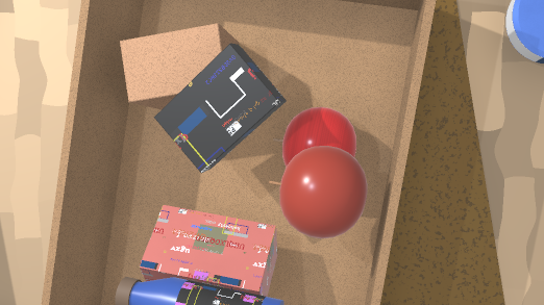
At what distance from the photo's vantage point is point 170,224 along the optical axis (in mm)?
573

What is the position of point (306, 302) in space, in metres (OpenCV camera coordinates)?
(0.037, 0.158, 0.614)

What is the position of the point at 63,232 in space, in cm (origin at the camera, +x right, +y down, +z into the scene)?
(-19.2, 7.4, 54.0)

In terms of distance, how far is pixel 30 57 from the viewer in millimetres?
669

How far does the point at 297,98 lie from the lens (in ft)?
2.02

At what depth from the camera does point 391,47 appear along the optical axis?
0.60m

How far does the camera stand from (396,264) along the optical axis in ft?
1.98

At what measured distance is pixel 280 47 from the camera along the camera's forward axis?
62.0cm

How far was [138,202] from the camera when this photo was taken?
64.3 centimetres

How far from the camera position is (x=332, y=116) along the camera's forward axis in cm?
55.2

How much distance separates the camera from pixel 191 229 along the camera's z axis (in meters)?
0.57
